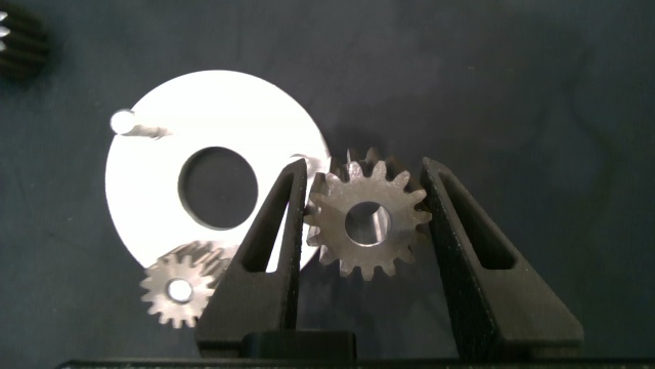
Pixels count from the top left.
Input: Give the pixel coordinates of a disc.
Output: <246, 113>
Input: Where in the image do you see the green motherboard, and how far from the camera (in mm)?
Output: Can't see any green motherboard
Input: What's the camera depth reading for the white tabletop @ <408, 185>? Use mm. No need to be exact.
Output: Can't see any white tabletop
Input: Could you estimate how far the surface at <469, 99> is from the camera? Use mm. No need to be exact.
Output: 196
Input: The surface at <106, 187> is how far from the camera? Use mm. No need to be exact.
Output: 204
